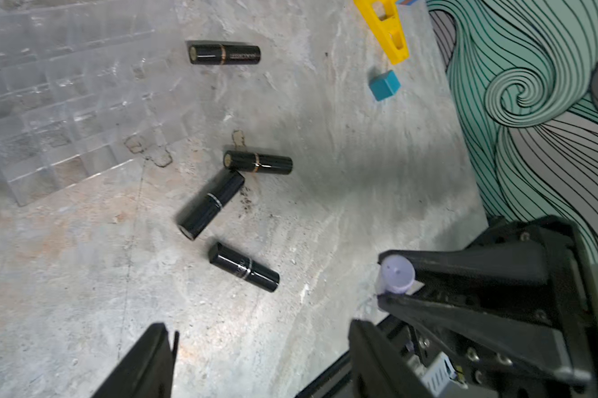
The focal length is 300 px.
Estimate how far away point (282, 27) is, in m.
0.397
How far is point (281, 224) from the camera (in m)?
0.345
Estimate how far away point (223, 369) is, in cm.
28.3
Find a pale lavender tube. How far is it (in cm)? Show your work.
Location: (396, 273)
Opposite edges: (379, 274), (415, 273)
Span in pixels = sqrt((415 - 379)^2 + (274 - 273)^2) = 36 px
Physical span: about 2.1 cm
Distance = focal length * physical span / span in pixels = 300 * 2.1 / 36 = 17.5 cm
